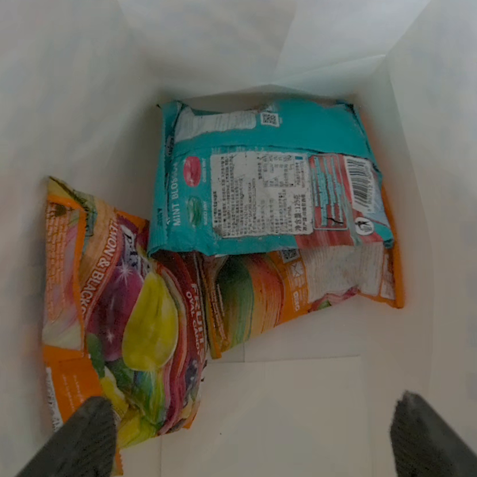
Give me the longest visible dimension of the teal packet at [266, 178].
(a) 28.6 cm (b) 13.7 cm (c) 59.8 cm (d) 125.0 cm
b
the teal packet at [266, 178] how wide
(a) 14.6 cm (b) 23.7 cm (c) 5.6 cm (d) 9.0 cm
d
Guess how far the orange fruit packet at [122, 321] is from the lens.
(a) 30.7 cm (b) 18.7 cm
b
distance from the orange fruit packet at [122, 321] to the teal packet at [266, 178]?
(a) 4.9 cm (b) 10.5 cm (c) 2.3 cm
b
